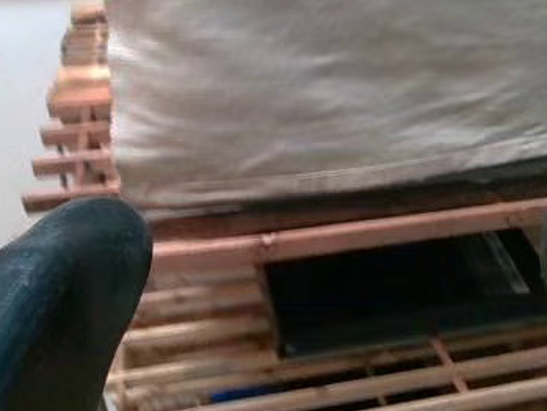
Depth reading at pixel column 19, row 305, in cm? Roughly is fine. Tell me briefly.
It's roughly 7 centimetres from the lens.
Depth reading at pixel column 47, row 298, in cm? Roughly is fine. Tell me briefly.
It's roughly 7 centimetres from the lens.
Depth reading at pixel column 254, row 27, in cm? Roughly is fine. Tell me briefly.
It's roughly 32 centimetres from the lens.
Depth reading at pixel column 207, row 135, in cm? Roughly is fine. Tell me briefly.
It's roughly 35 centimetres from the lens.
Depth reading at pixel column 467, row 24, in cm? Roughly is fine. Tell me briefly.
It's roughly 34 centimetres from the lens.
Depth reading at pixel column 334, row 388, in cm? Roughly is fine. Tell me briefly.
It's roughly 53 centimetres from the lens.
